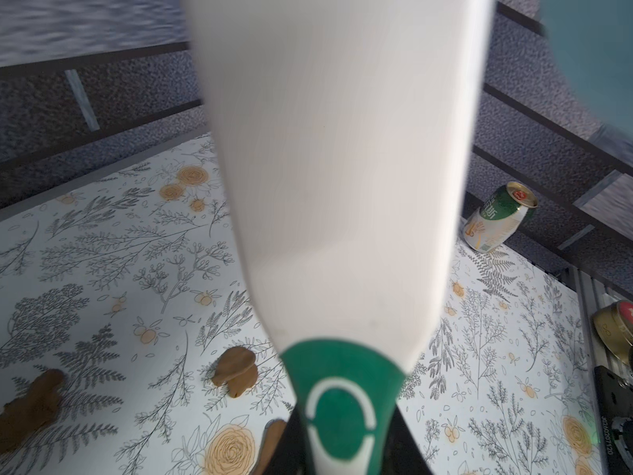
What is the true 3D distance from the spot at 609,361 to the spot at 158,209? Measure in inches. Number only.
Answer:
28.0
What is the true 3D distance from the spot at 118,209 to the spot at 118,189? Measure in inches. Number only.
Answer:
1.3
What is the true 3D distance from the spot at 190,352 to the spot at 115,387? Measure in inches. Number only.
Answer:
2.3
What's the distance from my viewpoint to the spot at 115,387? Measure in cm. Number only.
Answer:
24.9
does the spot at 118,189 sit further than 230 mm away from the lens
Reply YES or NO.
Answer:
YES.
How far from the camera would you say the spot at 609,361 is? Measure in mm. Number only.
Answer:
389
